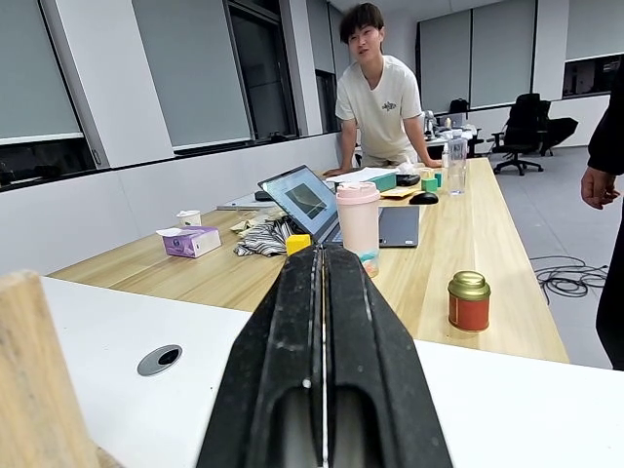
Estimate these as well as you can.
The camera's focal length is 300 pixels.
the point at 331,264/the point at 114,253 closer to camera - The point at 331,264
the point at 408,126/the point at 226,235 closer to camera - The point at 226,235
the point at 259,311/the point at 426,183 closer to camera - The point at 259,311
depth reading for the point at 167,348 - 0.450 m
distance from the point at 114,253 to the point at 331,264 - 1.157 m
